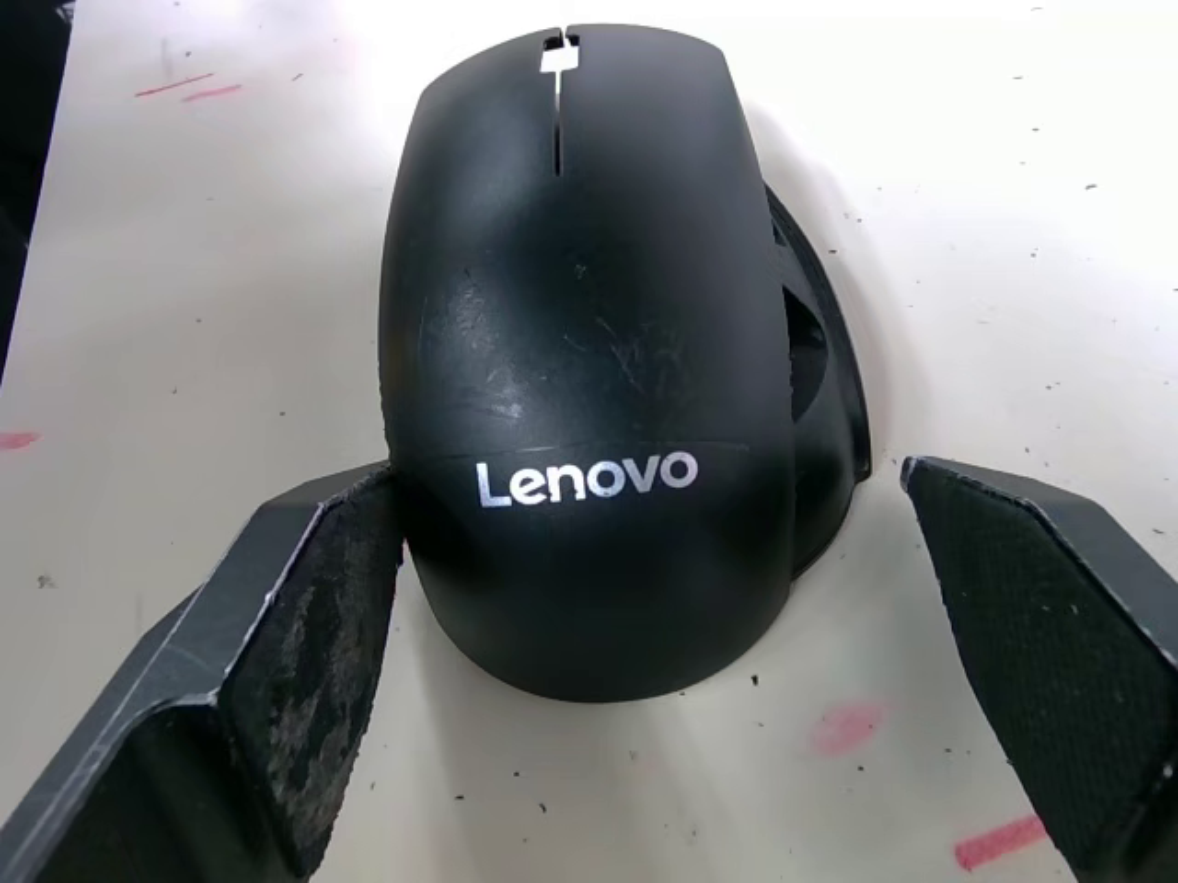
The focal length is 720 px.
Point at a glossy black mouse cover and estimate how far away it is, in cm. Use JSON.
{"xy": [599, 293], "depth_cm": 9.3}
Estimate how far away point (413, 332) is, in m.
0.10
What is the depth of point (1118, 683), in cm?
6.1
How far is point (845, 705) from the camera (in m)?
0.09
